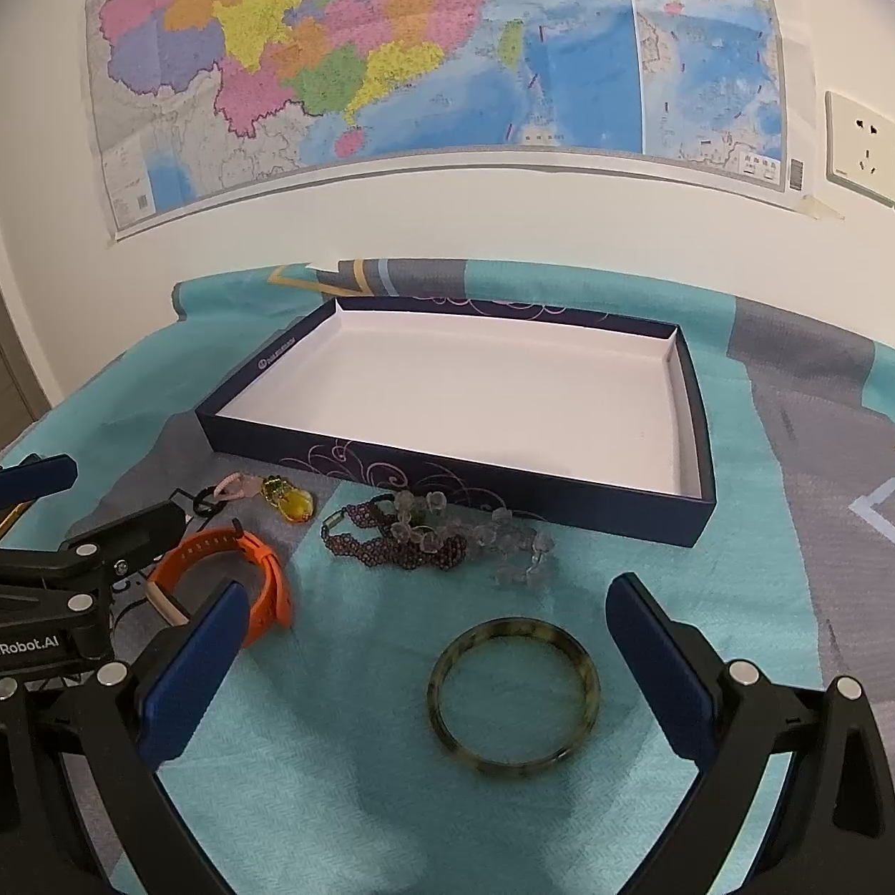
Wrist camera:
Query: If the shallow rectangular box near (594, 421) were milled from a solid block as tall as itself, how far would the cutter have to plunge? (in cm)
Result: 2.8
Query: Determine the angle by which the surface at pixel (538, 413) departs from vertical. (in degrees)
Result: 89
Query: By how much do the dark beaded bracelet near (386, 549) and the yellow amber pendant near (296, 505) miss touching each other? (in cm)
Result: 0.9
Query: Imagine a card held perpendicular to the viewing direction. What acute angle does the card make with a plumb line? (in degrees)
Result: 40
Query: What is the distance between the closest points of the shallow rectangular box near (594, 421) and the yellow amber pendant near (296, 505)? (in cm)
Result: 1.1
